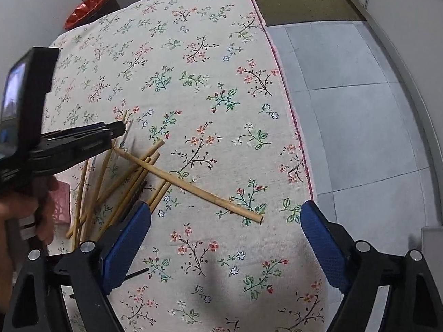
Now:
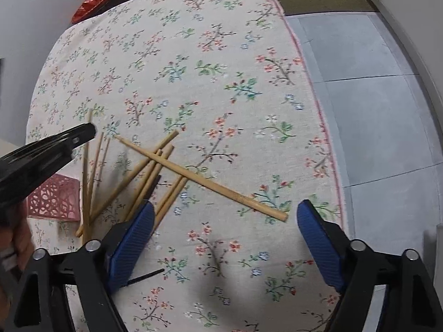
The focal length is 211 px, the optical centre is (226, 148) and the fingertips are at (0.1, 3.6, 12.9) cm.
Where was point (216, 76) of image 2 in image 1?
[199, 87]
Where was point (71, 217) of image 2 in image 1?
[62, 219]
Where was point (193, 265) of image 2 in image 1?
[176, 264]
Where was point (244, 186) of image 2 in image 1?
[222, 190]
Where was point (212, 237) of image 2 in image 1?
[193, 238]
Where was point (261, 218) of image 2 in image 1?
[238, 220]
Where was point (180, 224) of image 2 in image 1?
[163, 226]
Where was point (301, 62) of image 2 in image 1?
[279, 73]
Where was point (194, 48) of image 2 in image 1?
[179, 60]
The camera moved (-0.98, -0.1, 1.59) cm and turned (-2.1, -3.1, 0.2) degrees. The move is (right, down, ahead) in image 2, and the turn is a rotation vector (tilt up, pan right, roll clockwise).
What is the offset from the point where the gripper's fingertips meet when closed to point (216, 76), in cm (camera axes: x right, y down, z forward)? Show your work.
Same point in image 1: (199, 87)
Lens distortion: small
With the camera's turn undone = (199, 87) rotated by (2.1, 3.1, -0.2) degrees = (210, 79)
Shift in x = 210 - 216 = -6 px, too small to triangulate
Depth by eye ≈ 24.9 cm
Right of the camera ≈ -1.2 cm
Down from the camera ≈ -8.8 cm
From the fingertips = (right, down, depth) - fingertips = (-1.2, -8.8, 24.9) - (0.1, 3.6, 12.9) = (-1.3, -12.4, 12.0) cm
Between the fingers? no
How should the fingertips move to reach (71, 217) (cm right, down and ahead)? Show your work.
Same point in image 1: (62, 219)
Lens distortion: too large to triangulate
Depth by eye ≈ 24.2 cm
Right of the camera ≈ -23.4 cm
Down from the camera ≈ 10.4 cm
From the fingertips = (right, down, depth) - fingertips = (-23.4, 10.4, 24.2) - (0.1, 3.6, 12.9) = (-23.5, 6.8, 11.3) cm
Between the fingers? no
